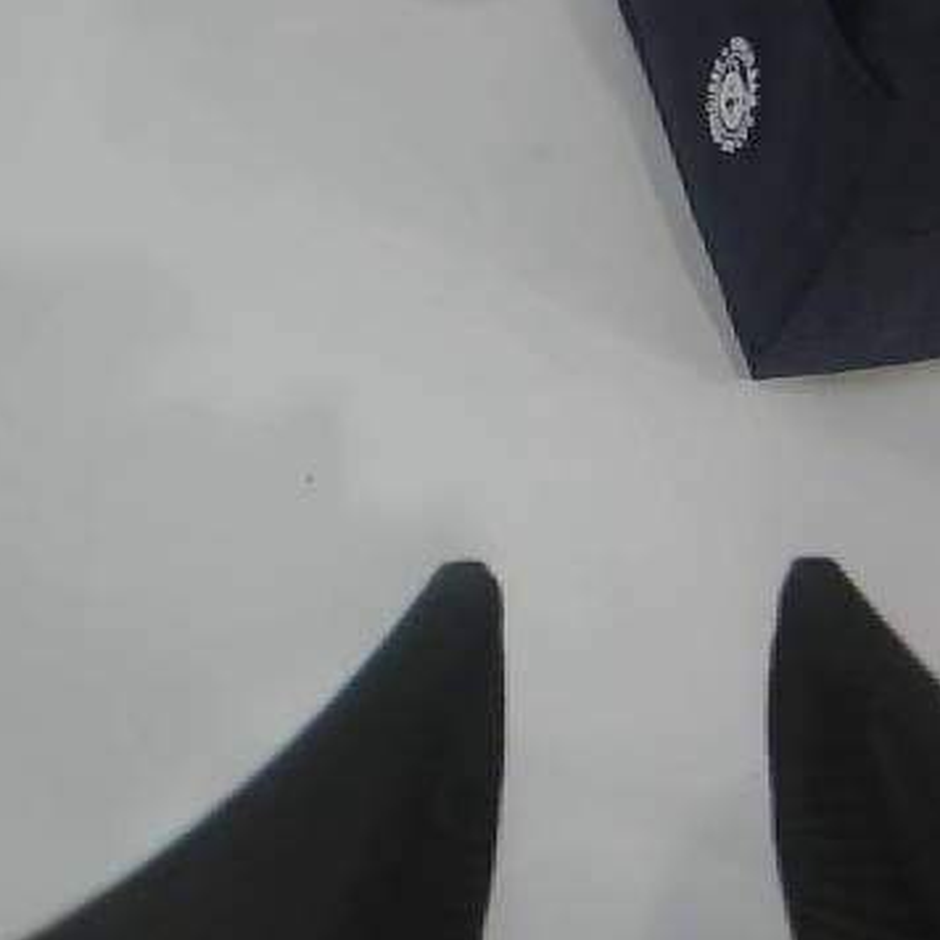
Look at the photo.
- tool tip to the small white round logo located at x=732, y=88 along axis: 27.8 cm.
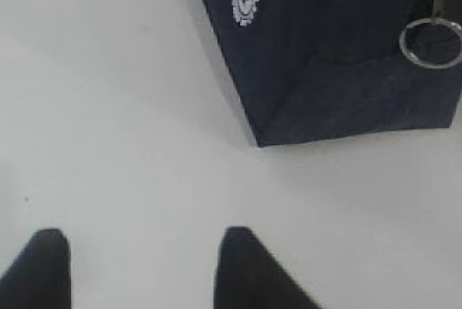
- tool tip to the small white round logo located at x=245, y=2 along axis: 28.2 cm.
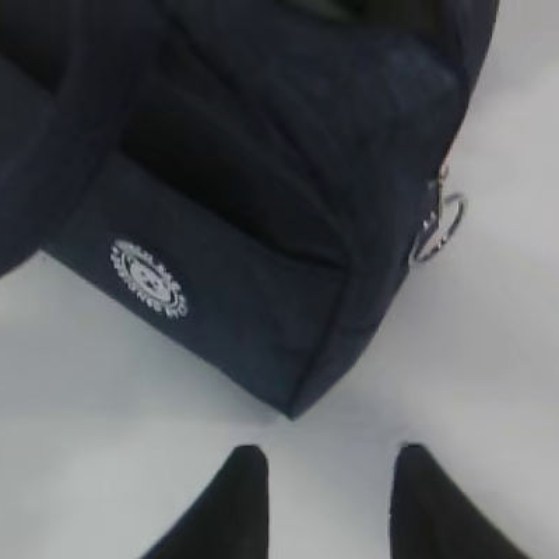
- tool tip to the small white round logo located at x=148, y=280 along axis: 13.5 cm.
